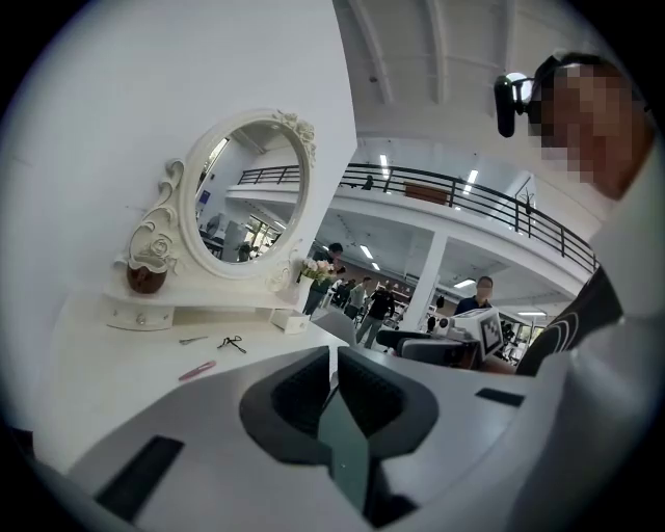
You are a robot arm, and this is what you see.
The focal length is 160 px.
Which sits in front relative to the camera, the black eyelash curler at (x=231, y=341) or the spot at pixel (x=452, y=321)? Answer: the spot at pixel (x=452, y=321)
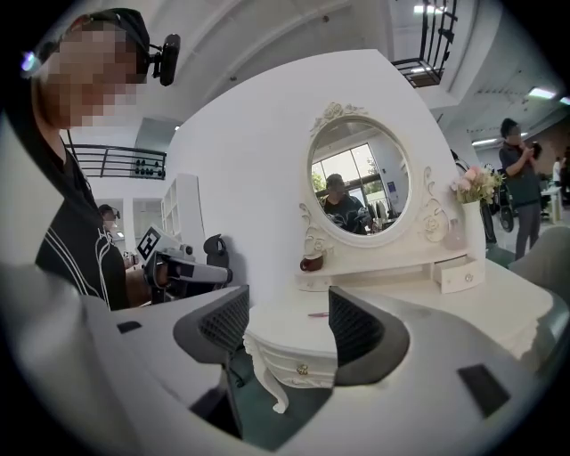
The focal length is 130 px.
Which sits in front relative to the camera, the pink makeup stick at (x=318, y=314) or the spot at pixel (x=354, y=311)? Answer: the spot at pixel (x=354, y=311)
